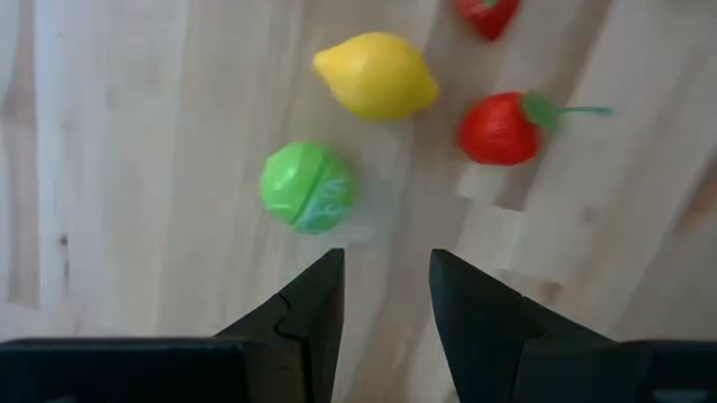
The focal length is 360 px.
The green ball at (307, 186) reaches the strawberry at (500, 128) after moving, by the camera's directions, 96 millimeters right, 29 millimeters up and 5 millimeters back.
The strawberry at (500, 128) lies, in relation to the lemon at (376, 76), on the right side of it in the image.
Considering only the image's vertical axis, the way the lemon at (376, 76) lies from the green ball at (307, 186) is up.
